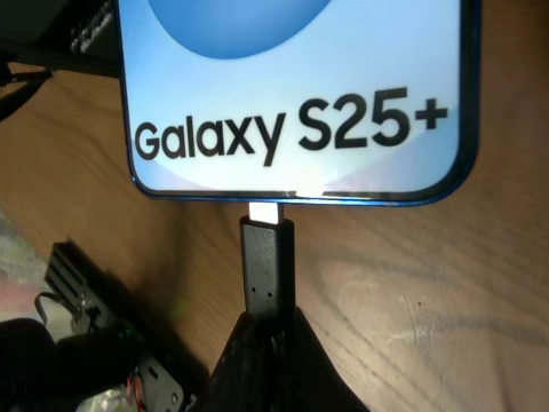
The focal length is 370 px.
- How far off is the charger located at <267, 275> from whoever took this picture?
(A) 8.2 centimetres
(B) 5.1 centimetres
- A
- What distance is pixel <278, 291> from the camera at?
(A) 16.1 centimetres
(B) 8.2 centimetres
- B
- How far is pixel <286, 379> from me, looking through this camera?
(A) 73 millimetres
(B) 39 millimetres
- A
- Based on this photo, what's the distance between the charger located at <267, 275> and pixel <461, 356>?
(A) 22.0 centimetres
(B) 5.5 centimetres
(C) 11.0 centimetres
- A
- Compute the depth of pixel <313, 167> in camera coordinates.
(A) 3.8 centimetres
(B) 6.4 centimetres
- B
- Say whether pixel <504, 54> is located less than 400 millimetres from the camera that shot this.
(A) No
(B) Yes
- B
